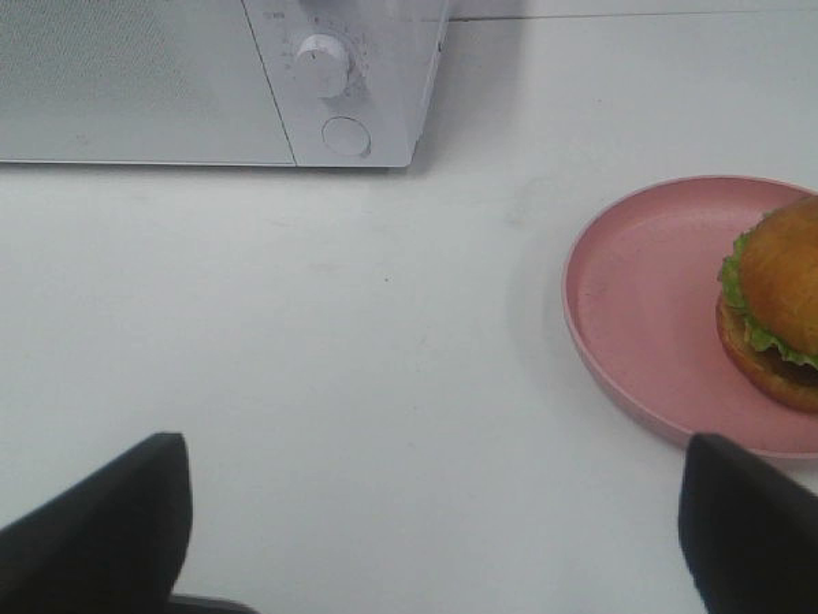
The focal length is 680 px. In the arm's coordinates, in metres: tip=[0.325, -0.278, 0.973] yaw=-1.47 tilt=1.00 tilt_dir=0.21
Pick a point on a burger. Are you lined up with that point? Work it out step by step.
Burger: at (807, 302)
Where the gripper would land if lowered straight down: below the image
Error right in the image ≈ 0.152 m
Error up in the image ≈ 0.140 m
Image right, in the arm's axes = (cos(yaw), sin(yaw)) = (cos(-1.47), sin(-1.47)) = (0.101, -0.995)
Image up, in the arm's axes = (-sin(yaw), cos(yaw)) = (0.995, 0.101)
Move = error right × image right + error up × image up = 0.152 × (0.101, -0.995) + 0.140 × (0.995, 0.101) = (0.155, -0.137) m
New position = tip + move = (0.325, -0.278) + (0.155, -0.137) = (0.480, -0.415) m
Distance to move = √(0.155² + (-0.137)²) = 0.207 m
Lined up (within 0.02 m)? 0.207 ≥ 0.02, so no
